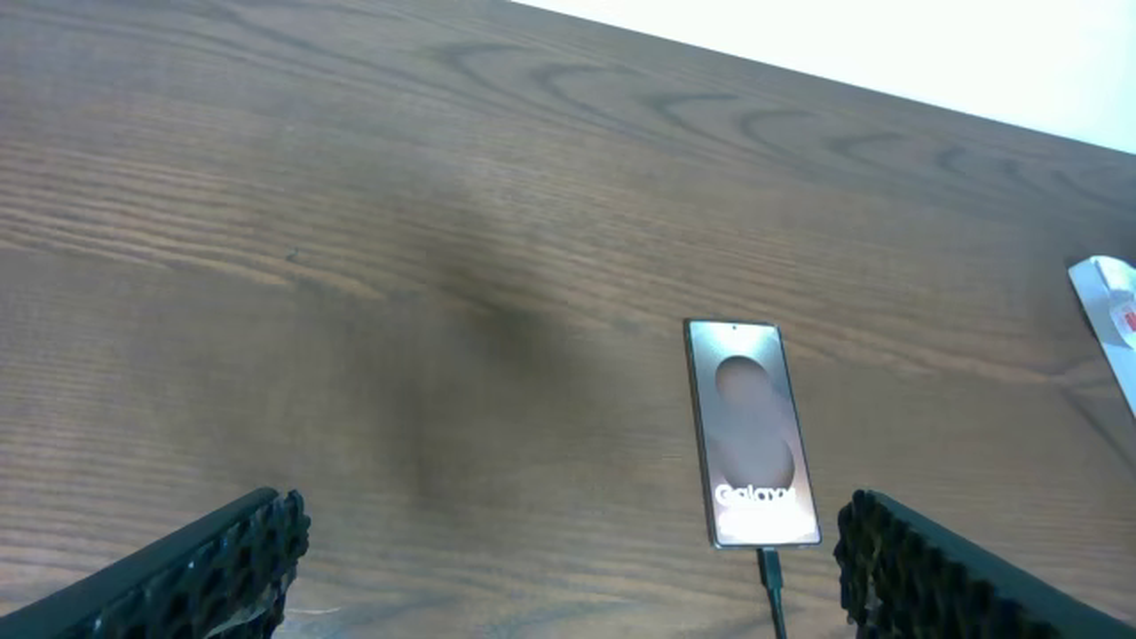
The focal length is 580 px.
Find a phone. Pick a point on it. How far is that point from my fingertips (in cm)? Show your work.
Where the fingertips would meet: at (566, 524), depth ≈ 9.5 cm
Phone: at (751, 446), depth ≈ 40.0 cm
Ahead = object depth - fingertip depth = 40.0 - 9.5 = 30.5 cm
Right of the fingertips ≈ 12.5 cm
Down from the fingertips ≈ 5.4 cm
Straight-line distance = √(ahead² + right² + down²) = √(30.5² + 12.5² + 5.4²) = 33.4 cm
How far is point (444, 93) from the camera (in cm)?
48.8
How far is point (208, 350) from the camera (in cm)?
34.9
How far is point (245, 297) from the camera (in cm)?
36.9
